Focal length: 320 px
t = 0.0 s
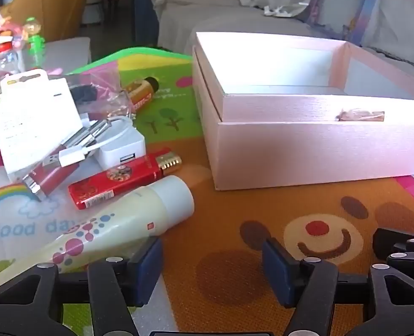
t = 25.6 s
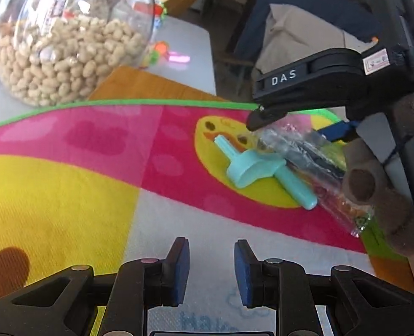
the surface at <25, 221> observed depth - 14 cm
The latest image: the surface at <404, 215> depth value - 15 cm
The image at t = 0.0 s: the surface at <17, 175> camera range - 20 cm
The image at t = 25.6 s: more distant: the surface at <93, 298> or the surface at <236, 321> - The surface at <236, 321>
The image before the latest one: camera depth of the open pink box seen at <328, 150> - 20 cm
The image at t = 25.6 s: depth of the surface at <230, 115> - 33 cm
